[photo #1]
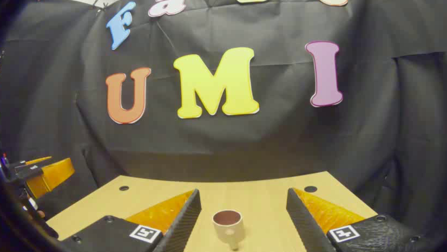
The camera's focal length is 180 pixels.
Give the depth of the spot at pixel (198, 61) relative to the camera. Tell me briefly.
I'd estimate 0.720 meters.

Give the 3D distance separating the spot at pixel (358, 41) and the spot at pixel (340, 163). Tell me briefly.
Somewhere around 0.658 meters.

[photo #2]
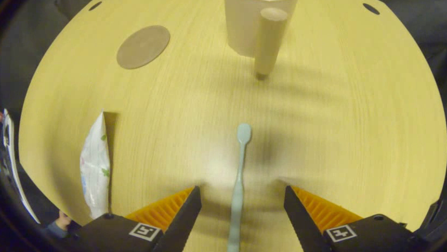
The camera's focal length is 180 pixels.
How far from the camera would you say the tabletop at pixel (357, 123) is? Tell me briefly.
Roughly 0.170 meters from the viewpoint.

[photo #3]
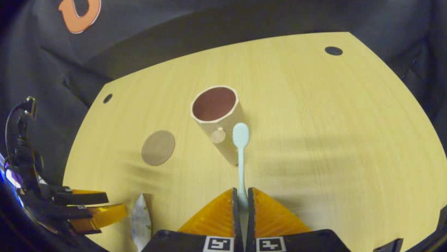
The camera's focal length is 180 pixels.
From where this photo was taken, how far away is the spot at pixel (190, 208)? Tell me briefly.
It's about 0.266 meters away.

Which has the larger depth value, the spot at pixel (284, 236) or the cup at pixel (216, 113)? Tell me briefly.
The cup at pixel (216, 113) lies farther out.

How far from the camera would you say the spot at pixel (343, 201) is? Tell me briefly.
Roughly 0.198 meters from the viewpoint.

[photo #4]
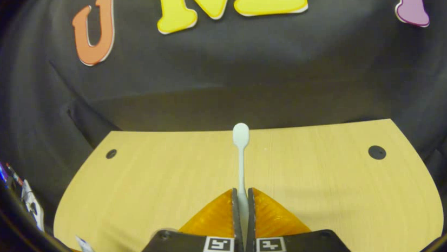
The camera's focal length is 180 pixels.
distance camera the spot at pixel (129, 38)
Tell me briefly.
The depth is 0.408 meters.

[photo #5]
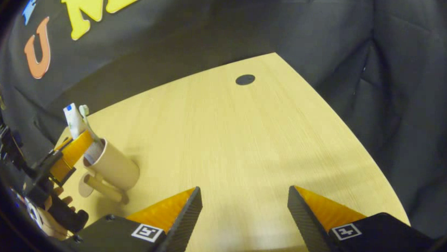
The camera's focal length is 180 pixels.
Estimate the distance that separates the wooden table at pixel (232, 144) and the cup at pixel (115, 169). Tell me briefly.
0.217 meters or so.

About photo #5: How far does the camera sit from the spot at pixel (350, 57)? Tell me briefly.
0.486 meters from the camera.

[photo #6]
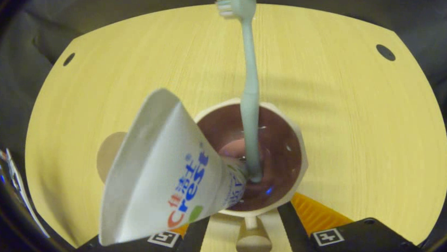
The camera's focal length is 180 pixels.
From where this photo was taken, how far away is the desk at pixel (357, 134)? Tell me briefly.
Its depth is about 0.188 meters.

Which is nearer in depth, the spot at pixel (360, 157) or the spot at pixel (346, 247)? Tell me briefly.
The spot at pixel (346, 247) is in front.

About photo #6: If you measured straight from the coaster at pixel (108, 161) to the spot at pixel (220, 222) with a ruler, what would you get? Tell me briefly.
The distance is about 0.173 meters.

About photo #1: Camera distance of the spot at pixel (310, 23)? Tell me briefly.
The spot at pixel (310, 23) sits about 0.598 meters away.

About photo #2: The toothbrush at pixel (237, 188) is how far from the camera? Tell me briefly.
It's about 0.162 meters away.

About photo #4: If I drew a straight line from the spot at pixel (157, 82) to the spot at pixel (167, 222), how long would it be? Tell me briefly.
It's about 0.413 meters.

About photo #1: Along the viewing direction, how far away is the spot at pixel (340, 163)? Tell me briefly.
Estimated at 0.677 meters.

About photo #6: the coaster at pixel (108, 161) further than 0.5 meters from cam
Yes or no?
no

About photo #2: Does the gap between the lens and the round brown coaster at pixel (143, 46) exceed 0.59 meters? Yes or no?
no

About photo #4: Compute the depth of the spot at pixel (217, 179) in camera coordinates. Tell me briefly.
The camera is 0.398 meters from the spot at pixel (217, 179).

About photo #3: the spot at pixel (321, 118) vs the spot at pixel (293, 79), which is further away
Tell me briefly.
The spot at pixel (293, 79) is farther.

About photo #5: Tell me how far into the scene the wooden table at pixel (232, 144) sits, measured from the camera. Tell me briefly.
Maybe 0.301 meters.

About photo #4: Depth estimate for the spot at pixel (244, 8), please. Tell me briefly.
It's roughly 0.298 meters from the lens.

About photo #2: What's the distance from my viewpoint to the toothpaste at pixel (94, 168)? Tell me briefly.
Looks like 0.165 meters.

